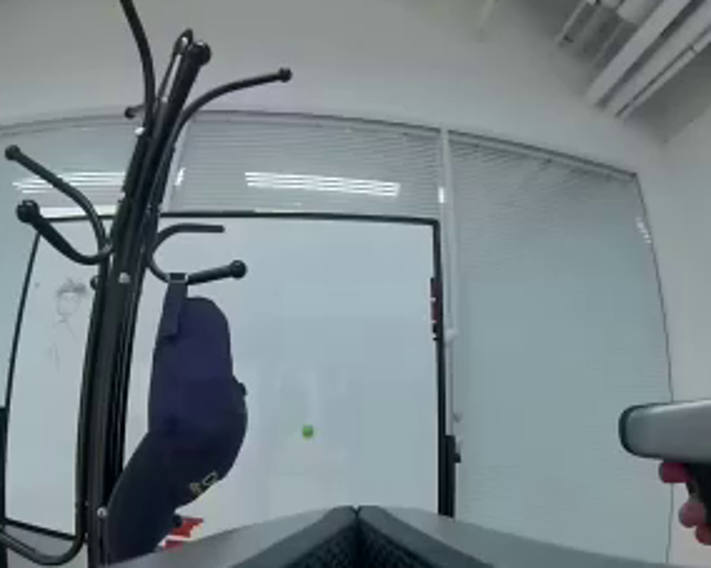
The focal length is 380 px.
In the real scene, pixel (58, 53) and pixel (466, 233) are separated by 222.3 centimetres, point to point.
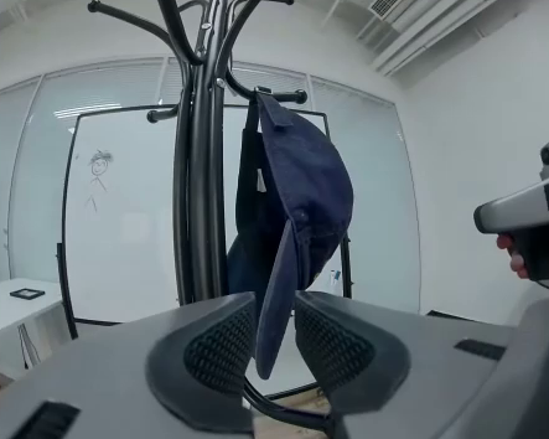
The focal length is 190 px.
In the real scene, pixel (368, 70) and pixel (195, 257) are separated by 232.7 centimetres, point to point.
